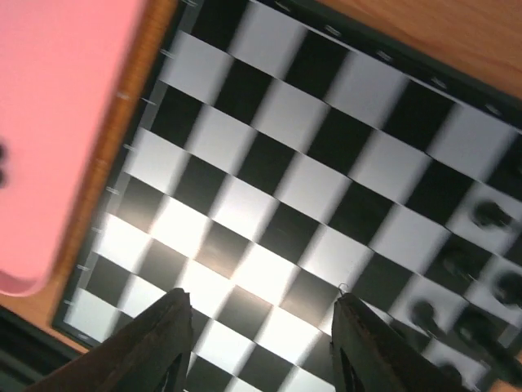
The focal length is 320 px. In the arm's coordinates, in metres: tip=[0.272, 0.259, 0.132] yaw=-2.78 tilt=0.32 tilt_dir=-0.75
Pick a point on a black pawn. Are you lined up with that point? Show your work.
Black pawn: at (506, 290)
Going straight down, the gripper lands at: (291, 223)
Offset right in the image ≈ 0.122 m
Offset up in the image ≈ -0.031 m
Image right, in the arm's axes = (cos(yaw), sin(yaw)) = (cos(-2.78), sin(-2.78)) = (-0.935, -0.354)
Image up, in the arm's axes = (-sin(yaw), cos(yaw)) = (0.354, -0.935)
Move = offset right × image right + offset up × image up = 0.122 × (-0.935, -0.354) + (-0.031) × (0.354, -0.935) = (-0.125, -0.014) m
Goal = tip + move = (0.272, 0.259) + (-0.125, -0.014) = (0.147, 0.245) m
Length of the move = √((-0.125)² + (-0.014)²) = 0.126 m
Lined up (within 0.02 m)? 0.126 ≥ 0.02, so no
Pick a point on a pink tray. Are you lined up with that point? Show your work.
Pink tray: at (64, 48)
Going straight down, the gripper lands at: (291, 223)
Offset right in the image ≈ -0.157 m
Offset up in the image ≈ 0.113 m
Image right, in the arm's axes = (cos(yaw), sin(yaw)) = (cos(-2.78), sin(-2.78)) = (-0.935, -0.354)
Image up, in the arm's axes = (-sin(yaw), cos(yaw)) = (0.354, -0.935)
Move = offset right × image right + offset up × image up = -0.157 × (-0.935, -0.354) + 0.113 × (0.354, -0.935) = (0.187, -0.050) m
Goal = tip + move = (0.272, 0.259) + (0.187, -0.050) = (0.459, 0.209) m
Length of the move = √(0.187² + (-0.050)²) = 0.194 m
Lined up (within 0.02 m)? 0.194 ≥ 0.02, so no
